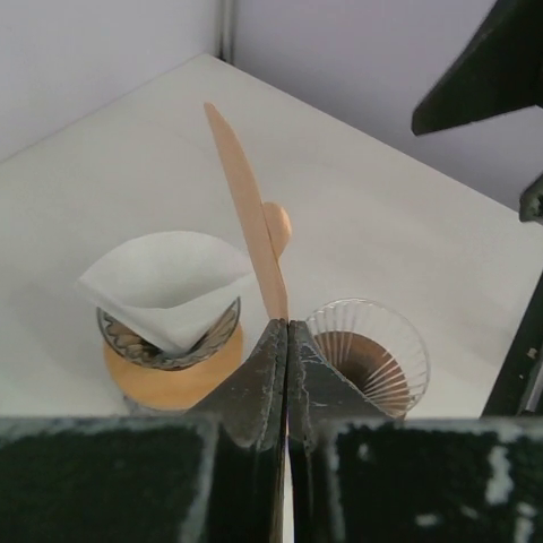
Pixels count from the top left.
Q: will need to grip the white paper filter, how wide is it
In millimetres, please. No need to be exact. Tell me briefly.
A: Probably around 97 mm.
Q: Range to the white paper filter, in millimetres? No need to be exact. Tell me briefly.
A: 404 mm.
